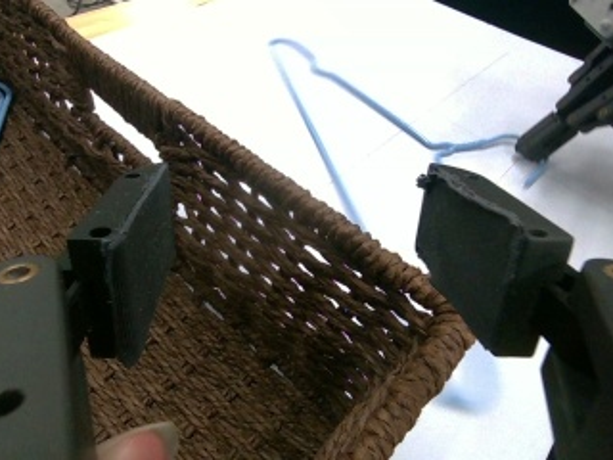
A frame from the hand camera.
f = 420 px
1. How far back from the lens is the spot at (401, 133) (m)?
~0.385 metres.
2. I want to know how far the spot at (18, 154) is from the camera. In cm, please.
~28.8 centimetres.
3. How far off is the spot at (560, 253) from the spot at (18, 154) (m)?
~0.337 metres.
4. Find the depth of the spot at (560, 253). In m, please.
~0.080 metres.
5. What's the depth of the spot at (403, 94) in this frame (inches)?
~16.9 inches.
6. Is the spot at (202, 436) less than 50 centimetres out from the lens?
Yes.
